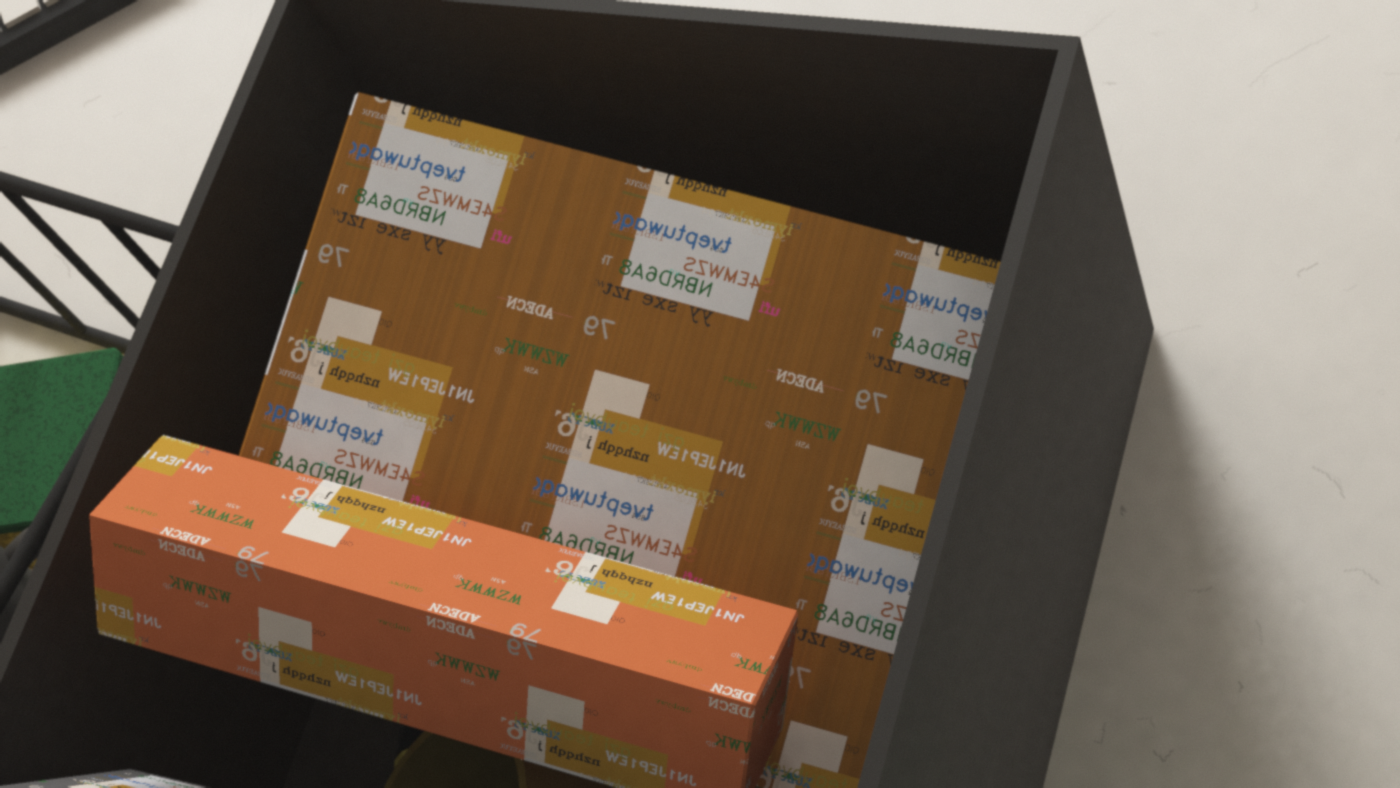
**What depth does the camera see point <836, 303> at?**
It's 697mm away.

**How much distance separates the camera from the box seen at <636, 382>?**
It's 695mm away.

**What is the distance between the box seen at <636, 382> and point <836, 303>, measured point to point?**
I get 61mm.

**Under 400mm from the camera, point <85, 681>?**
no

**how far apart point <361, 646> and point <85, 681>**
Around 121mm.

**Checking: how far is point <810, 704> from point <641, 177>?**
That's roughly 158mm.

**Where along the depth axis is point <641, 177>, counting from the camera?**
Around 706mm.

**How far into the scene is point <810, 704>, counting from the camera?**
676mm or so.

